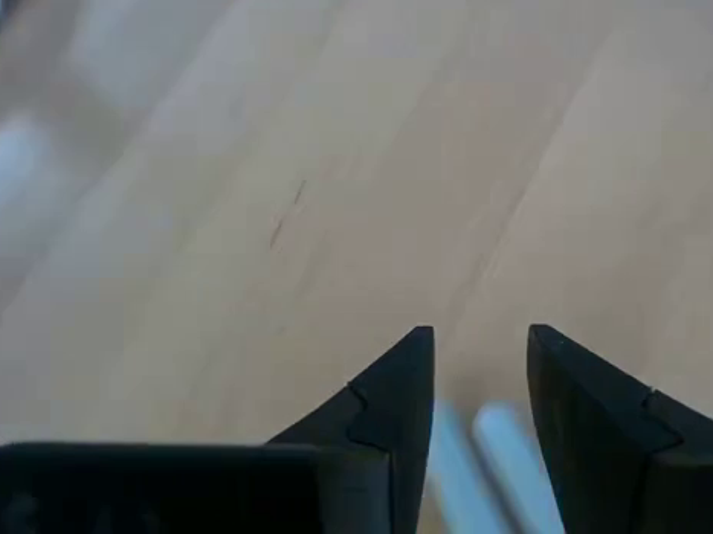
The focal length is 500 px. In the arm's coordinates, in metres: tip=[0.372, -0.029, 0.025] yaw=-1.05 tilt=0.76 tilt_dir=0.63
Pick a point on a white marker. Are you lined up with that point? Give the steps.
White marker: pixel (516, 466)
Spot straight below the gripper: (470, 374)
Offset right in the picture ≈ 0.010 m
Offset up in the picture ≈ -0.024 m
Picture right, in the arm's axes = (cos(yaw), sin(yaw)) = (cos(-1.05), sin(-1.05)) = (0.498, -0.867)
Picture up, in the arm's axes = (-sin(yaw), cos(yaw)) = (0.867, 0.498)
Move = offset right * picture right + offset up * picture up = 0.010 * (0.498, -0.867) + (-0.024) * (0.867, 0.498) = (-0.016, -0.021) m
Target = tip + move = (0.372, -0.029) + (-0.016, -0.021) = (0.356, -0.050) m
Distance to move = sqrt((-0.016)^2 + (-0.021)^2) = 0.026 m
Lined up (within 0.02 m)? 0.026 >= 0.02, so no
